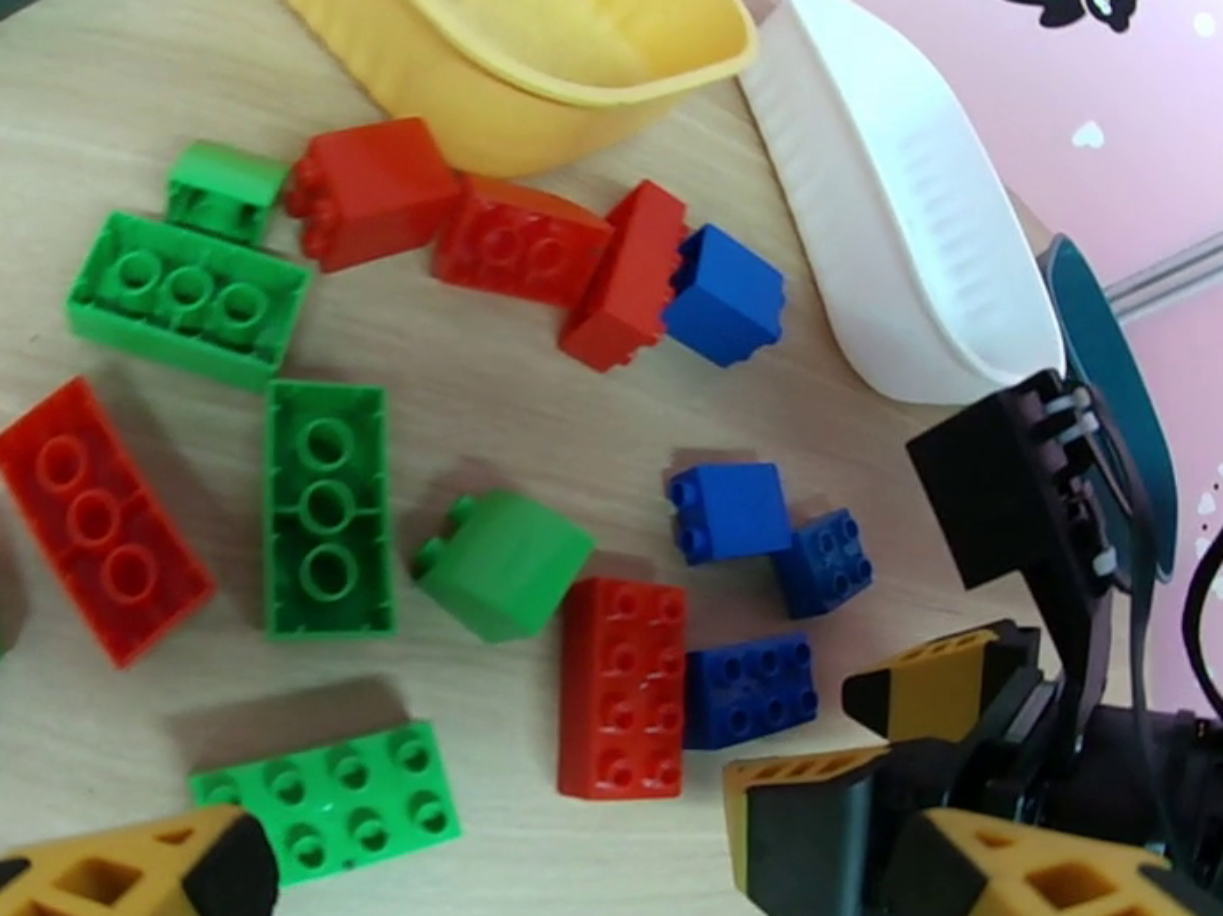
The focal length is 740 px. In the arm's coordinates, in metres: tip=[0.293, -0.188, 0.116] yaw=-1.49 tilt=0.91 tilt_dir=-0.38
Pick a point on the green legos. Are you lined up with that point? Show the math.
Green legos: at (323, 804)
Spot straight below the gripper: (403, 799)
Offset right in the picture ~ -0.019 m
Offset up in the picture ~ -0.001 m
Picture right, in the arm's axes = (cos(yaw), sin(yaw)) = (cos(-1.49), sin(-1.49)) = (0.081, -0.997)
Picture up, in the arm's axes = (-sin(yaw), cos(yaw)) = (0.997, 0.081)
Move = offset right * picture right + offset up * picture up = -0.019 * (0.081, -0.997) + (-0.001) * (0.997, 0.081) = (-0.003, 0.019) m
New position = tip + move = (0.293, -0.188) + (-0.003, 0.019) = (0.290, -0.169) m
Length of the move = sqrt((-0.003)**2 + 0.019**2) = 0.019 m
Lined up (within 0.02 m)? 0.019 < 0.02, so yes
